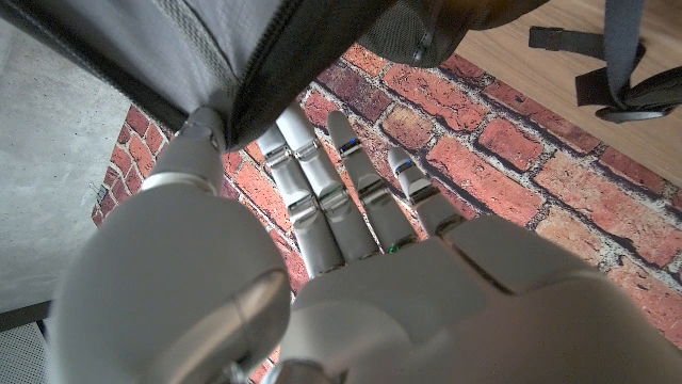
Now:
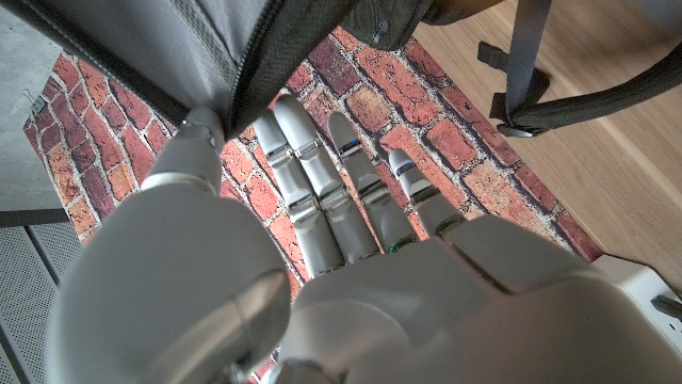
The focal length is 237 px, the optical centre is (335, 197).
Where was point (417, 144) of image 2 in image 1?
[469, 152]
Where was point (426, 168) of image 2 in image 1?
[487, 175]
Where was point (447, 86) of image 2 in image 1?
[490, 84]
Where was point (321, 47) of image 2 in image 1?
[345, 79]
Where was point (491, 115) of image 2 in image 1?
[581, 102]
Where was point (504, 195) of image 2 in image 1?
[592, 187]
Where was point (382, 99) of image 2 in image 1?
[419, 115]
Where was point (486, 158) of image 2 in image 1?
[557, 150]
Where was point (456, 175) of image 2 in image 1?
[524, 176]
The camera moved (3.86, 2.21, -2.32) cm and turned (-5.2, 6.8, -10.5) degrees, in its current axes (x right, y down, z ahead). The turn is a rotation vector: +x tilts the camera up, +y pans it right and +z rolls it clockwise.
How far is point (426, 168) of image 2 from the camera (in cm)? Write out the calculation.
In image 1: (487, 175)
Lens distortion: small
Corrected for the turn = (487, 175) rotated by (5.2, -6.8, 10.5) degrees = (454, 179)
Shift in x = 454 - 426 = 28 px
Pixels from centre = 454 - 335 = 119 px
Depth = (focal length * move right - pixels from centre * move ahead) / shift = (237 * 3.86 - 119 * (-2.32)) / 28 = (914.82 - (-276.08)) / 28 = 1190.9 / 28 = 42.5 cm
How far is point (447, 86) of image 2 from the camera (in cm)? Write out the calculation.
In image 1: (490, 84)
Lens distortion: small, but non-square pixels can throw off triangulation
Estimated depth ≈ 44.0 cm
